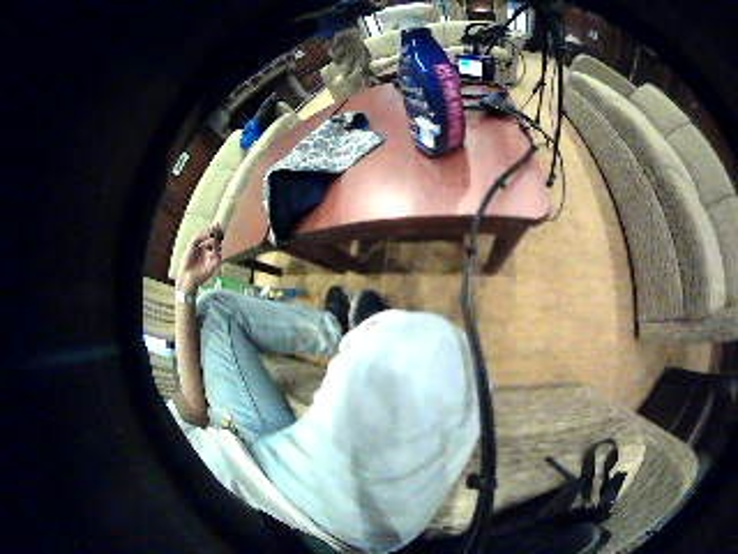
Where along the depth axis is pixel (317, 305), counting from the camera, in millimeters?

662

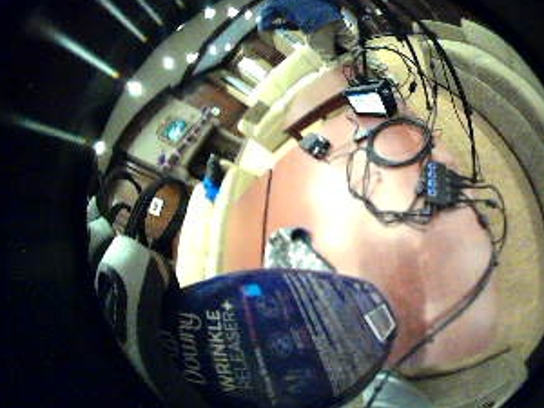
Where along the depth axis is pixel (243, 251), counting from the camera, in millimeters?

608

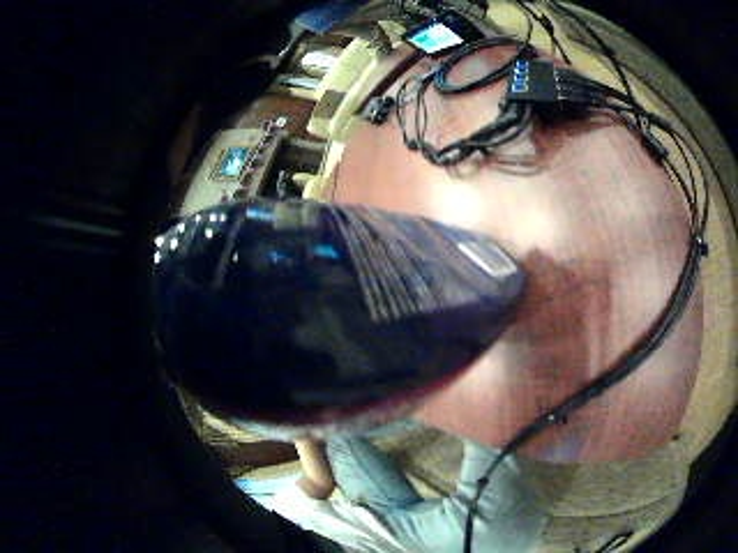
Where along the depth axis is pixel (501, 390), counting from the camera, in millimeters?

146

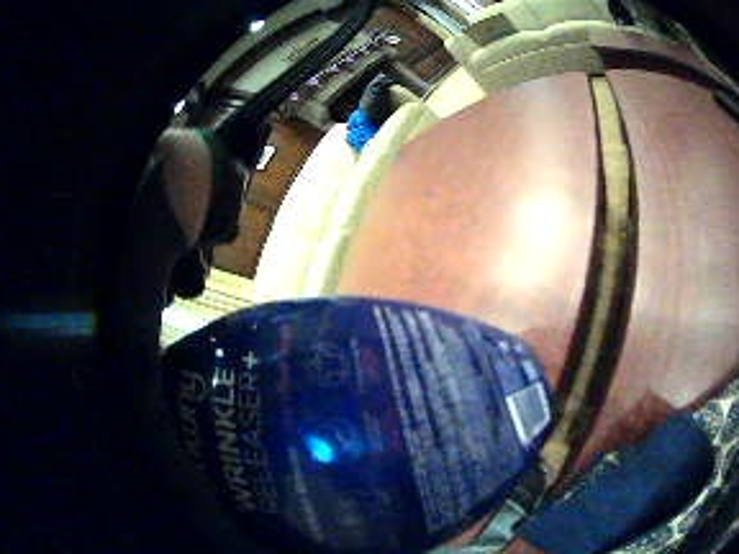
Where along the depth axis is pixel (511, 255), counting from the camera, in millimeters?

158

